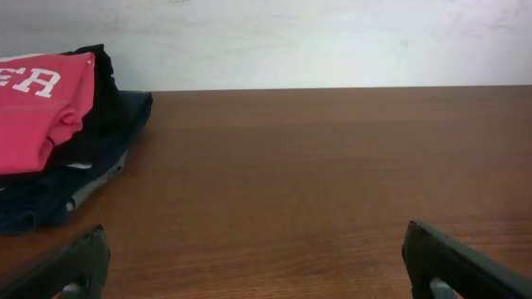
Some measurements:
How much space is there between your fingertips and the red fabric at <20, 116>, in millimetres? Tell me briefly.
The red fabric at <20, 116> is located 329 millimetres from the end effector's fingertips.

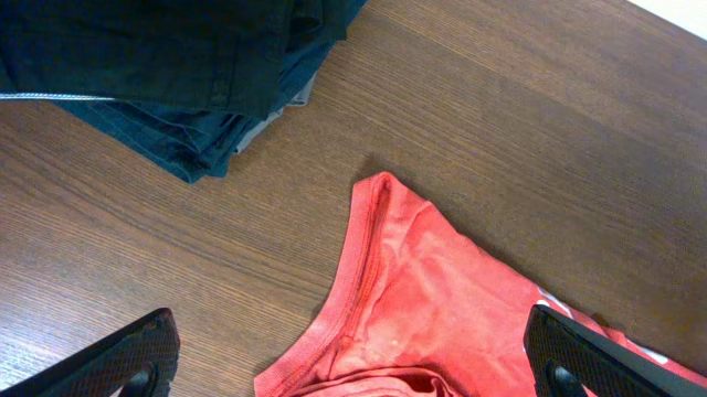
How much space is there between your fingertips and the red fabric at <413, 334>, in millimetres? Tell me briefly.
The red fabric at <413, 334> is located 225 millimetres from the end effector's fingertips.

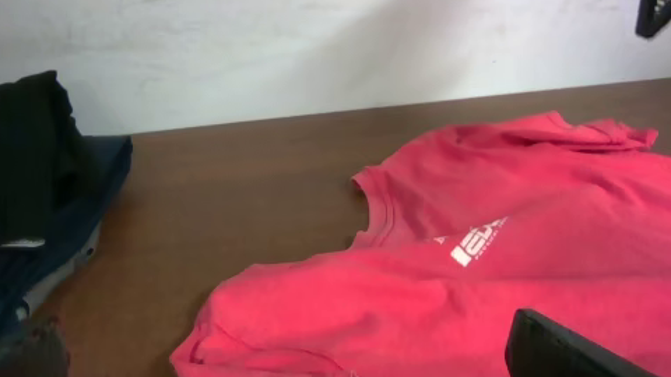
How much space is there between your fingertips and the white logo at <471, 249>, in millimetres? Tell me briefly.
The white logo at <471, 249> is located 317 millimetres from the end effector's fingertips.

